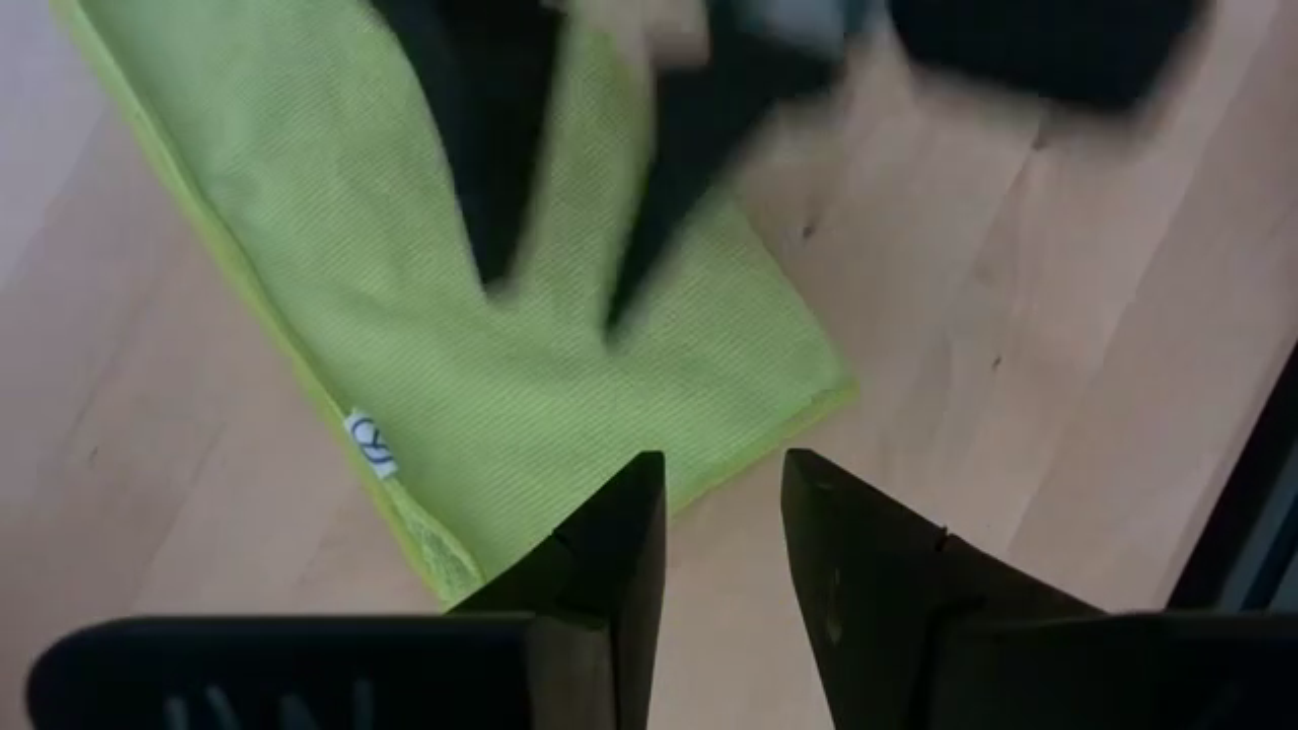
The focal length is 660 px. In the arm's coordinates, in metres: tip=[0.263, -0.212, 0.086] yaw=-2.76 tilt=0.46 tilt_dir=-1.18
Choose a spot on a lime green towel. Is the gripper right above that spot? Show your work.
Lime green towel: at (264, 88)
Where the gripper would land: (691, 468)
Gap right in the image ≈ -0.143 m
Gap up in the image ≈ 0.127 m
Image right, in the arm's axes = (cos(yaw), sin(yaw)) = (cos(-2.76), sin(-2.76)) = (-0.928, -0.372)
Image up, in the arm's axes = (-sin(yaw), cos(yaw)) = (0.372, -0.928)
Move = gap right * image right + gap up * image up = -0.143 * (-0.928, -0.372) + 0.127 * (0.372, -0.928) = (0.180, -0.065) m
New position = tip + move = (0.263, -0.212) + (0.180, -0.065) = (0.443, -0.277) m
Distance to move = sqrt(0.180^2 + (-0.065)^2) = 0.191 m
Lined up (within 0.02 m)? 0.191 >= 0.02, so no
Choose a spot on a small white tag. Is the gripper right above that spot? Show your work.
Small white tag: at (362, 428)
Where the gripper would land: (691, 468)
Gap right in the image ≈ -0.101 m
Gap up in the image ≈ 0.012 m
Image right, in the arm's axes = (cos(yaw), sin(yaw)) = (cos(-2.76), sin(-2.76)) = (-0.928, -0.372)
Image up, in the arm's axes = (-sin(yaw), cos(yaw)) = (0.372, -0.928)
Move = gap right * image right + gap up * image up = -0.101 * (-0.928, -0.372) + 0.012 * (0.372, -0.928) = (0.098, 0.026) m
New position = tip + move = (0.263, -0.212) + (0.098, 0.026) = (0.361, -0.186) m
Distance to move = sqrt(0.098^2 + 0.026^2) = 0.101 m
Lined up (within 0.02 m)? 0.101 >= 0.02, so no
